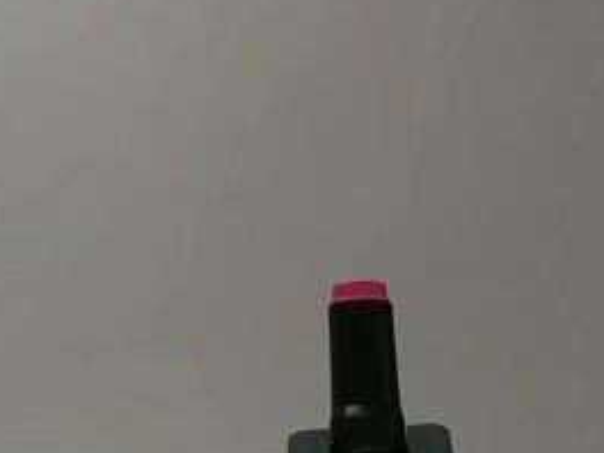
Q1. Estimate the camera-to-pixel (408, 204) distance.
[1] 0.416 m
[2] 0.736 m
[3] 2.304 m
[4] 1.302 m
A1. [1] 0.416 m

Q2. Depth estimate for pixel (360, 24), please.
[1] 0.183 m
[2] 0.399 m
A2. [2] 0.399 m

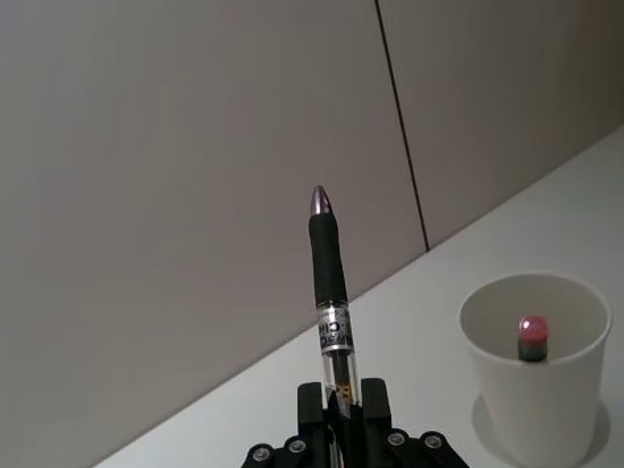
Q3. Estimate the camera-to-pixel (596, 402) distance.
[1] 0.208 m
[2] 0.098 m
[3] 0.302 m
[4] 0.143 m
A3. [3] 0.302 m

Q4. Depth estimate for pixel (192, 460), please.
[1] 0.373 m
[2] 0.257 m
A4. [1] 0.373 m

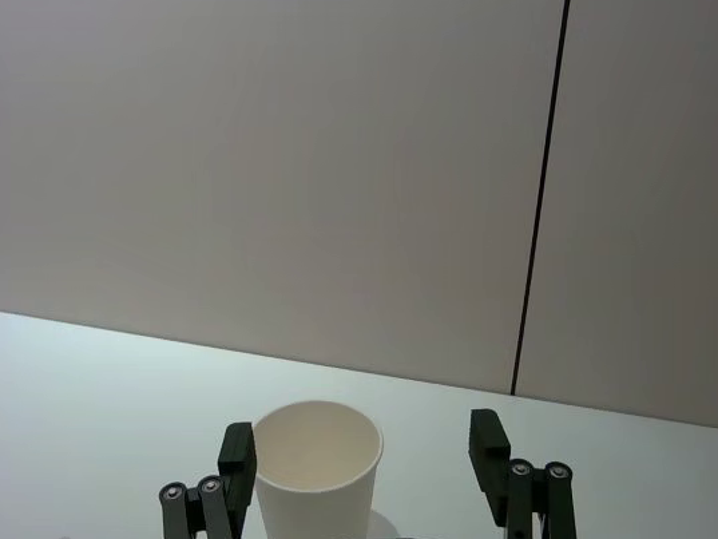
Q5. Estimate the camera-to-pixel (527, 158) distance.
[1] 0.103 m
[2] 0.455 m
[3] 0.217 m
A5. [2] 0.455 m

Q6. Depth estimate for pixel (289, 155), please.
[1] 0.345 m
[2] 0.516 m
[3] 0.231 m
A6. [2] 0.516 m

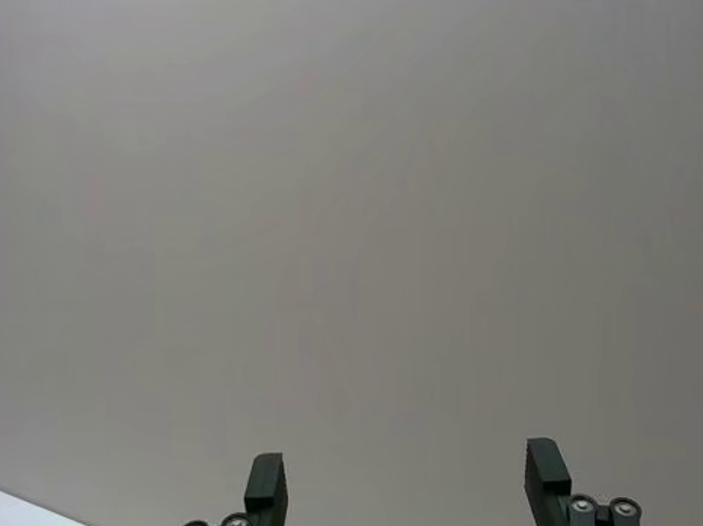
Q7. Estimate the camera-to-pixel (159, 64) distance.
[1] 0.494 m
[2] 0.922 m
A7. [1] 0.494 m

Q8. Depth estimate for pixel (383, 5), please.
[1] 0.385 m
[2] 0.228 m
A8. [1] 0.385 m

